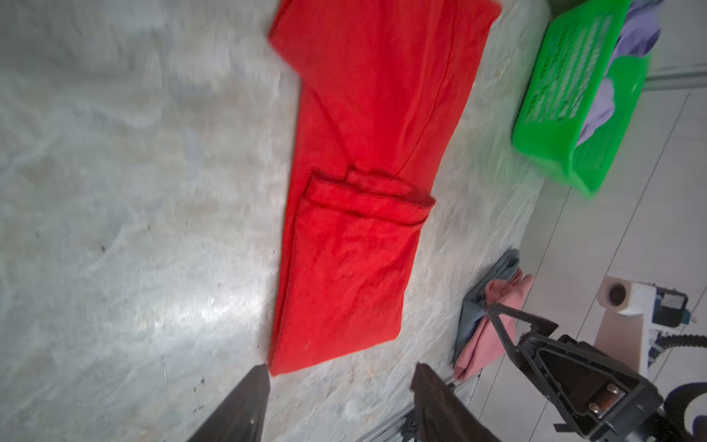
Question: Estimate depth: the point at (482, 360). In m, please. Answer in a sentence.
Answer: The range from the camera to the point at (482, 360) is 0.563 m.

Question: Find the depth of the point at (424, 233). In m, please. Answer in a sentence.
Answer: From where the picture was taken, the point at (424, 233) is about 0.363 m away.

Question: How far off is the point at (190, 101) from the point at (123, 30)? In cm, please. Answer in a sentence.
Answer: A straight line from the point at (123, 30) to the point at (190, 101) would be 3.9 cm long.

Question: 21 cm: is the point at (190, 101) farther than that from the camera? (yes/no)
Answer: No.

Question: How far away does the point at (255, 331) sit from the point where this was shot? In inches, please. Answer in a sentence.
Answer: Relative to the camera, the point at (255, 331) sits at a depth of 9.1 in.

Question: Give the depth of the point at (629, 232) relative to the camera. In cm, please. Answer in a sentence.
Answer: The z-distance from the camera to the point at (629, 232) is 56.0 cm.

